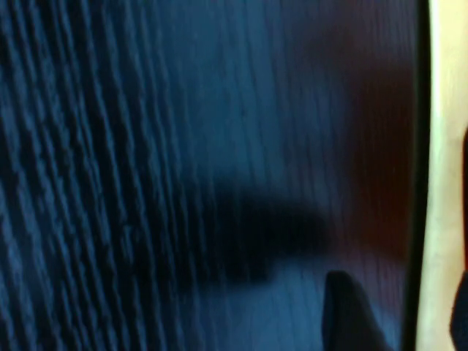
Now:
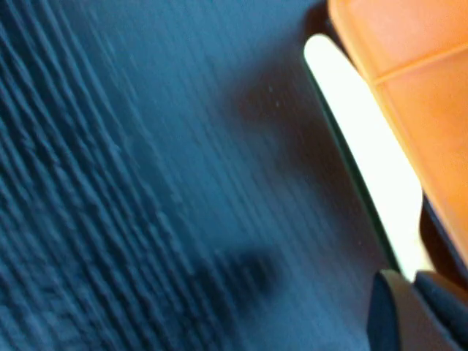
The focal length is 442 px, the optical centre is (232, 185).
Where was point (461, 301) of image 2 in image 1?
on the gripper
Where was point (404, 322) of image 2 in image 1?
on the gripper
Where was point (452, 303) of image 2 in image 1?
on the gripper
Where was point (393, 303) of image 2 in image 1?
on the gripper
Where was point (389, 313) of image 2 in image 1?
on the gripper
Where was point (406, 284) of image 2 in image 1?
on the gripper
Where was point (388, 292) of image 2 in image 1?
on the gripper
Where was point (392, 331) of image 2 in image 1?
on the gripper
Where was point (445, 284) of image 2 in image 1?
on the gripper
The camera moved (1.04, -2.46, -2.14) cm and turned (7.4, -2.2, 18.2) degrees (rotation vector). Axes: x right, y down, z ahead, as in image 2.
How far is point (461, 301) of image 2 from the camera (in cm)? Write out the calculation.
In image 1: it moves with the camera, so can't triangulate
Estimated depth ≈ 9.7 cm
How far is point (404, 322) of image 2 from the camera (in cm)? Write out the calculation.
In image 1: it moves with the camera, so can't triangulate
Estimated depth ≈ 8.9 cm
